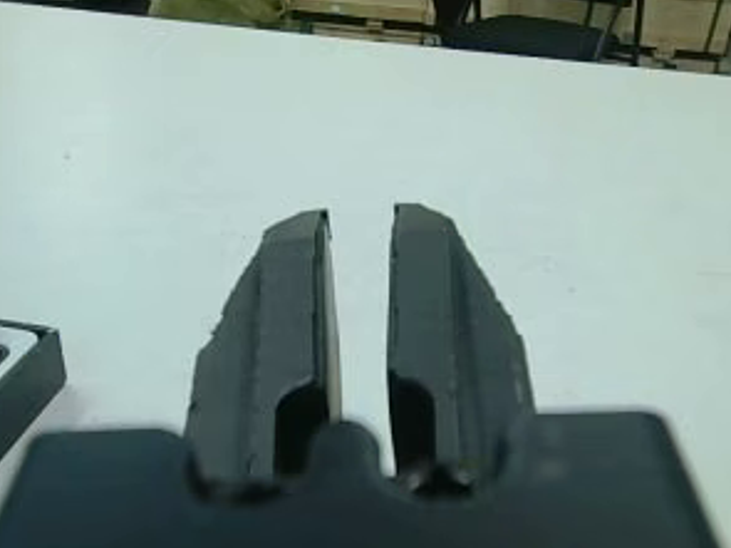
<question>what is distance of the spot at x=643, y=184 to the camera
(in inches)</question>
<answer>16.5</answer>
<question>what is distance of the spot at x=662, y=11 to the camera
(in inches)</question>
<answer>104.0</answer>
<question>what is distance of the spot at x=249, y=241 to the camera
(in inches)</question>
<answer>13.3</answer>
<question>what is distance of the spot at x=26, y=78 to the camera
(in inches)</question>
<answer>20.8</answer>
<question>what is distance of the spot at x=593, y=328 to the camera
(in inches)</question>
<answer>11.4</answer>
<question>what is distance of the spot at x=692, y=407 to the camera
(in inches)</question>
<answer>9.9</answer>
